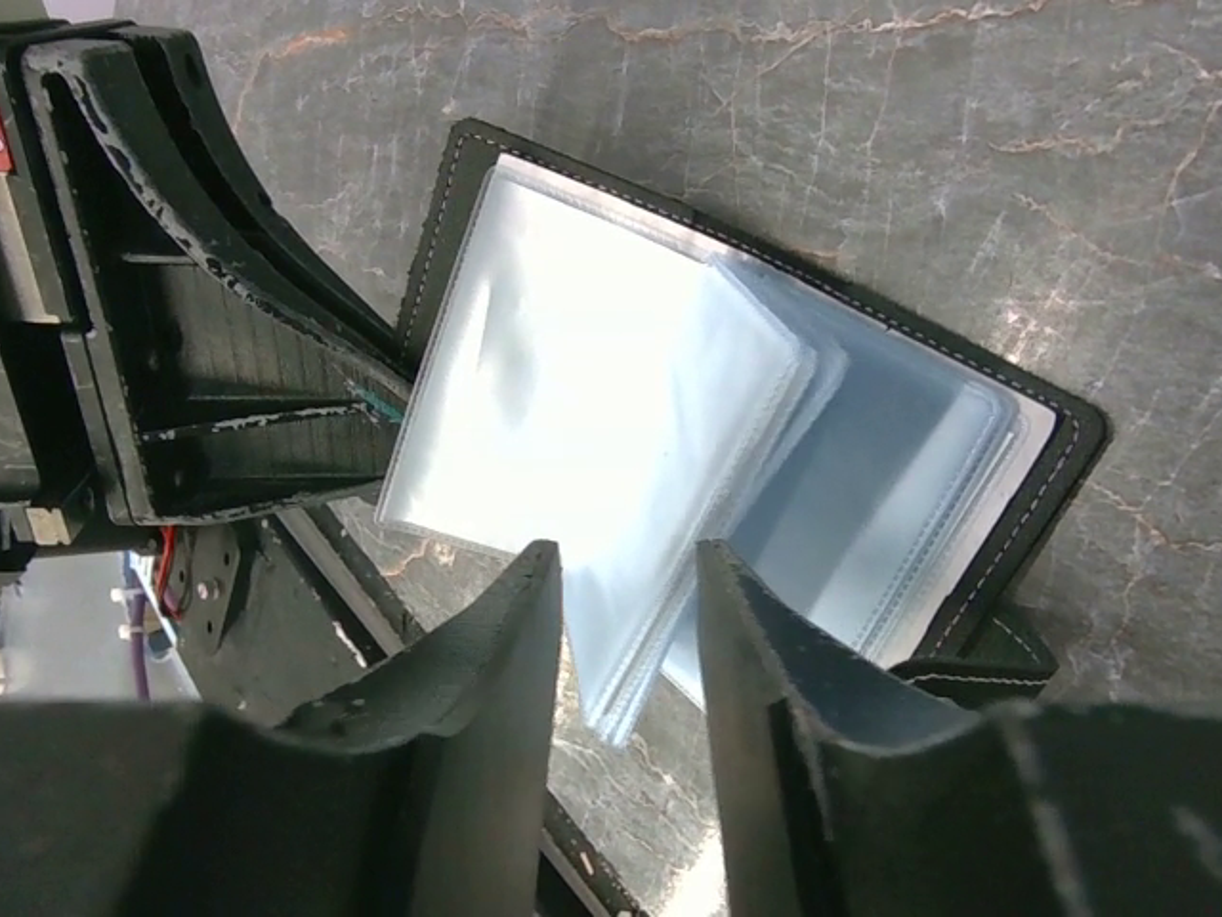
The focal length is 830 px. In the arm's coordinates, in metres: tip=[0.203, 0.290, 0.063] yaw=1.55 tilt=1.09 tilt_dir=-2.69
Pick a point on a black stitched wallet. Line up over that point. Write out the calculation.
Black stitched wallet: at (980, 660)
Spot straight below the gripper: (768, 541)
Error right in the picture: about 0.045 m
Error up in the picture: about -0.020 m
Picture right, in the arm's axes = (cos(yaw), sin(yaw)) = (cos(1.55), sin(1.55)) = (0.021, 1.000)
Picture up, in the arm's axes = (-sin(yaw), cos(yaw)) = (-1.000, 0.021)
Move = error right * picture right + error up * picture up = 0.045 * (0.021, 1.000) + (-0.020) * (-1.000, 0.021) = (0.021, 0.045) m
Target = tip + move = (0.203, 0.290) + (0.021, 0.045) = (0.224, 0.335) m
Distance to move = sqrt(0.021^2 + 0.045^2) = 0.050 m
Lined up before the move (within 0.02 m)? 0.050 >= 0.02, so no
